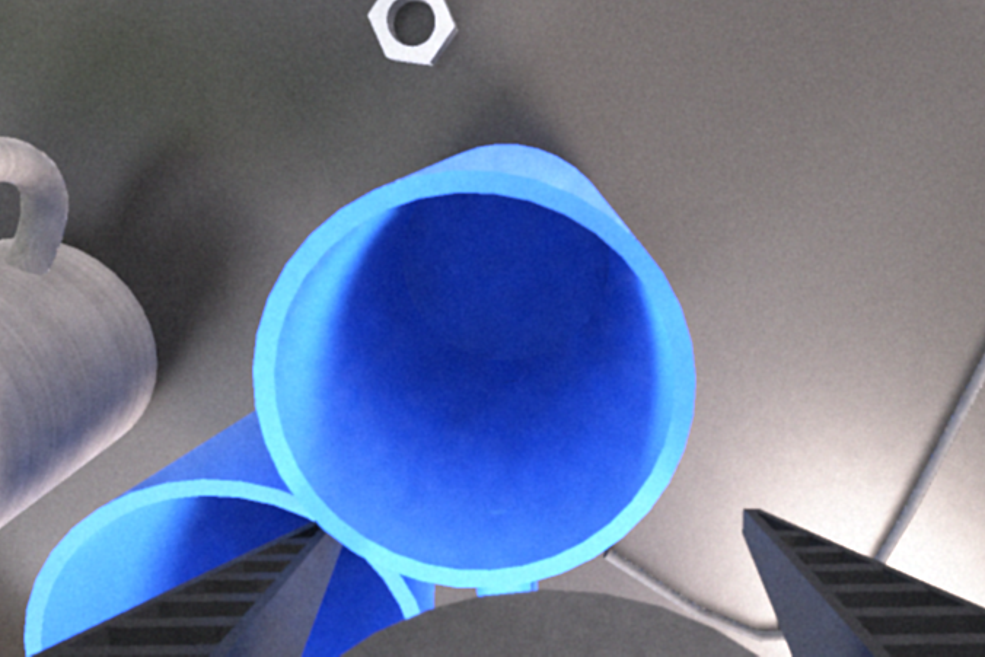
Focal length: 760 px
Query: Hey, is the spot at pixel (86, 131) within 70 mm of your fingertips right now? (yes/no)
Result: no
Query: Where does the nut seen at (392, 6) sit laterally compared with the fingertips?
Result: left: 38 mm
Query: How much up-down offset separates the mug seen at (475, 373) from the TCP's approach line in the tool frame?
Result: up: 4 mm
Query: What's the distance between the gripper's fingertips and the spot at pixel (534, 265)?
Result: 98 mm
